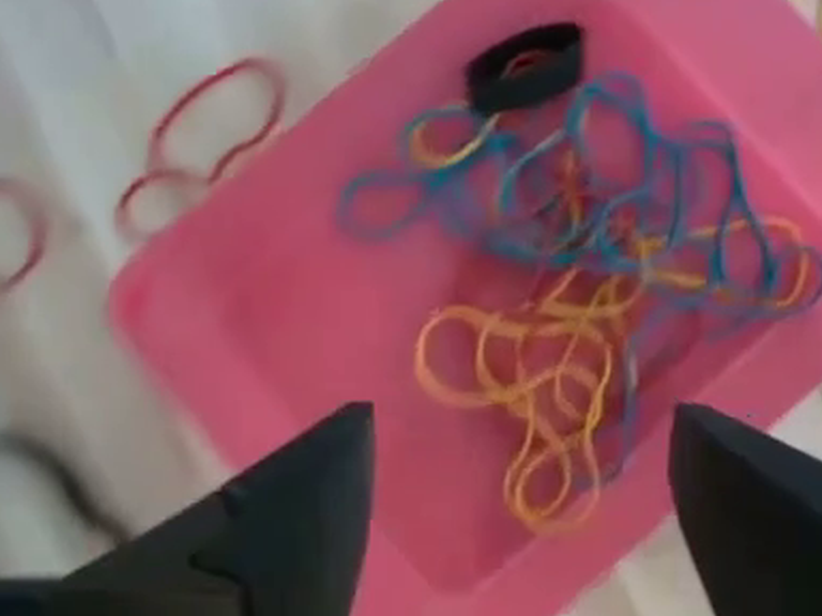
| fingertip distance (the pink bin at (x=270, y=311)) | 218 millimetres |
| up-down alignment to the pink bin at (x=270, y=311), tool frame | down: 47 millimetres |
